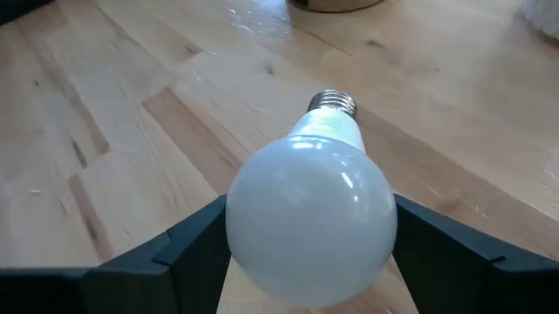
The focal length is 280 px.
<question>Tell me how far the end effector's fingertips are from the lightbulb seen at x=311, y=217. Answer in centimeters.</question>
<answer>The fingertips are 3.1 cm from the lightbulb seen at x=311, y=217.</answer>
